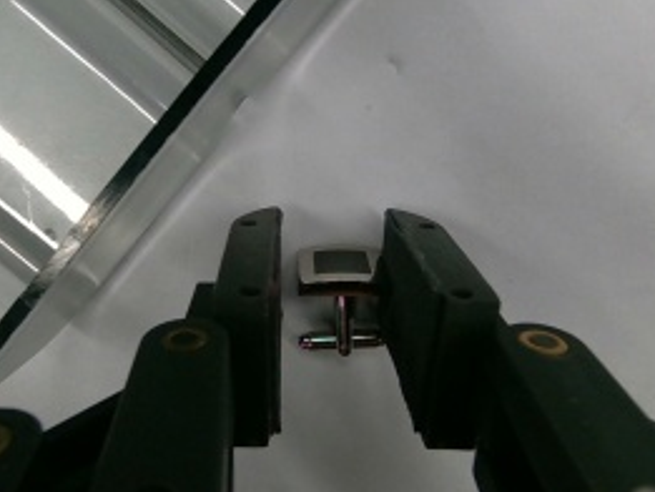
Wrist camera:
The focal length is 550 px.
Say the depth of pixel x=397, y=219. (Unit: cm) 10.0 cm
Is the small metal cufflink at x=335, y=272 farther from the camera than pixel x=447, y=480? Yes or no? No
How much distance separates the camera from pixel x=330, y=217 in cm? 10.9 cm
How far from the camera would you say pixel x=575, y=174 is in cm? 11.1 cm
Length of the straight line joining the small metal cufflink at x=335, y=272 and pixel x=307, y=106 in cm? 3.5 cm
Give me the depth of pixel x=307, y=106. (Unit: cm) 10.5 cm
